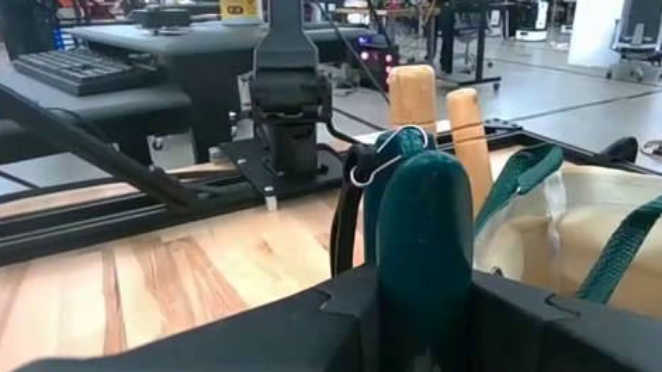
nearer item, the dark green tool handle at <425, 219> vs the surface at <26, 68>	The dark green tool handle at <425, 219>.
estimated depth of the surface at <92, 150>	0.448 m.
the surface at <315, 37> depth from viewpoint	0.949 m.
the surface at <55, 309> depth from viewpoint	0.377 m.
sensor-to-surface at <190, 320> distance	0.353 m.
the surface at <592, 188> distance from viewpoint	0.199 m.
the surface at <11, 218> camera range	0.497 m.
